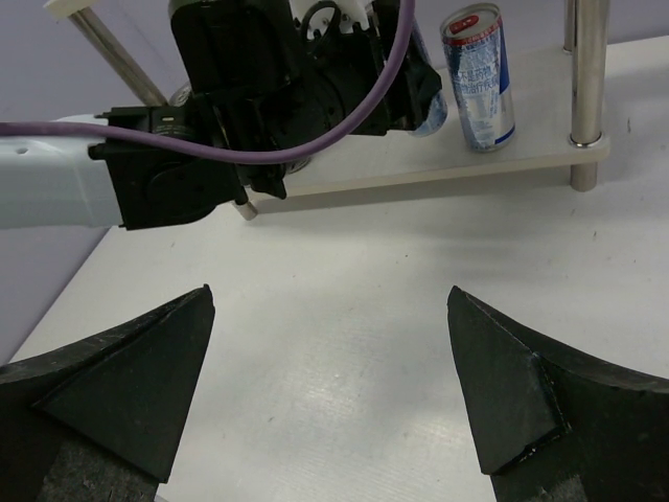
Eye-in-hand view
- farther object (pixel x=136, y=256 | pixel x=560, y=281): pixel x=136, y=256
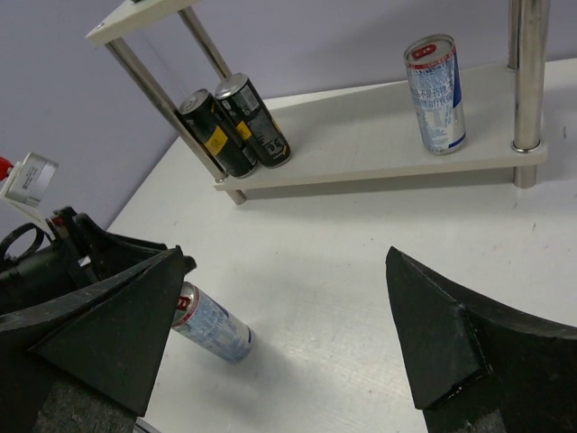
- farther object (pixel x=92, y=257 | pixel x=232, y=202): pixel x=232, y=202
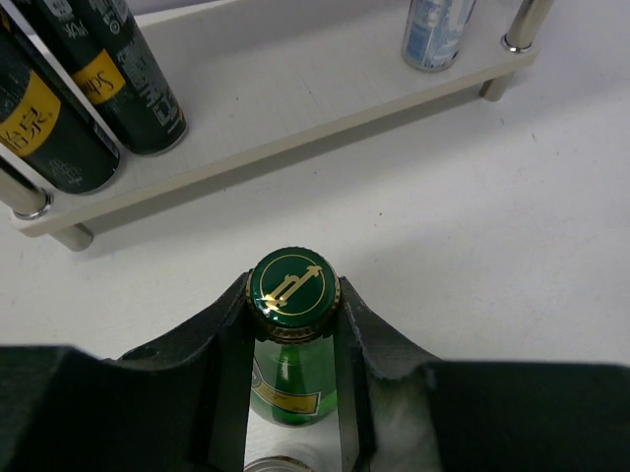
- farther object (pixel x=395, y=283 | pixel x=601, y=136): pixel x=601, y=136
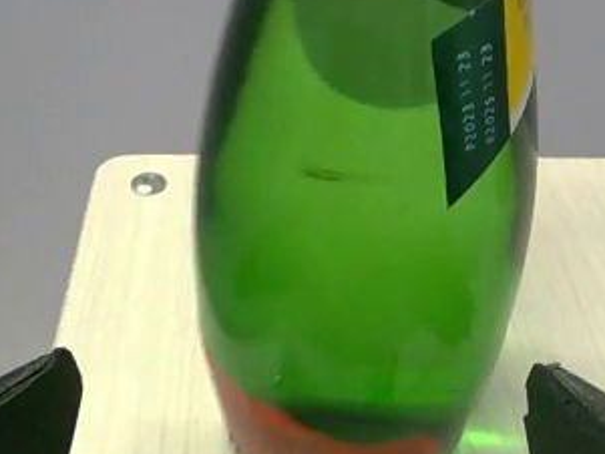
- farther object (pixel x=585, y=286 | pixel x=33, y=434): pixel x=585, y=286
